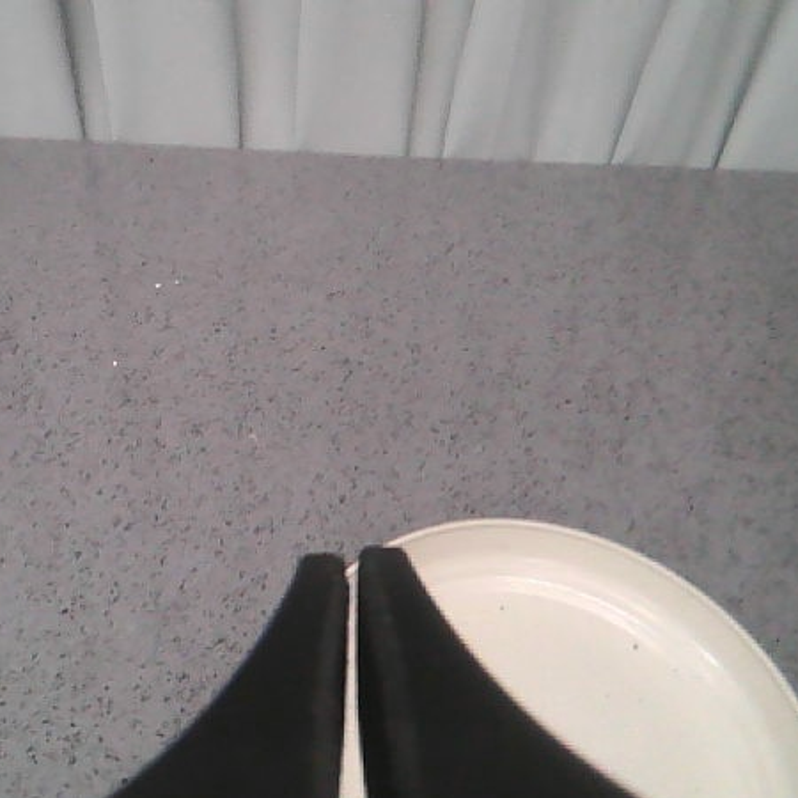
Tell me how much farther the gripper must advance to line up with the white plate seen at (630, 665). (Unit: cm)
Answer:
18.4 cm
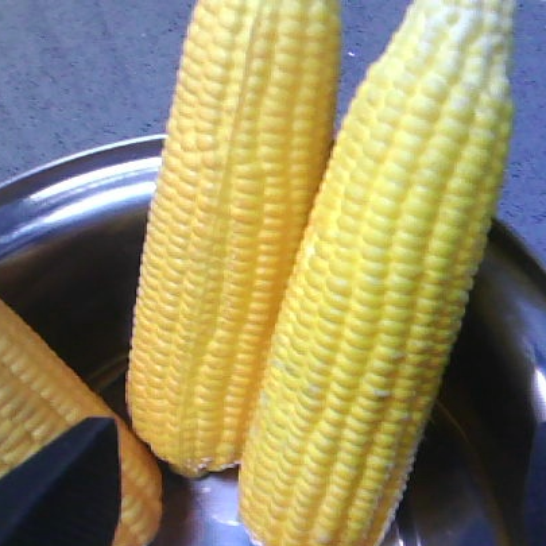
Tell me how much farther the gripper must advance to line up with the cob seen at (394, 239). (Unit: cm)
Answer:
4.9 cm
